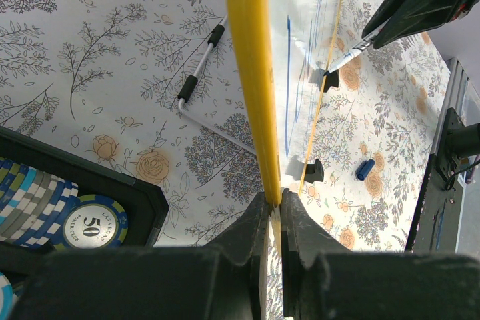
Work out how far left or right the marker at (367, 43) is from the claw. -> 8.7 cm to the right.
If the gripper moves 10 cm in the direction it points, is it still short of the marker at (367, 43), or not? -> Yep.
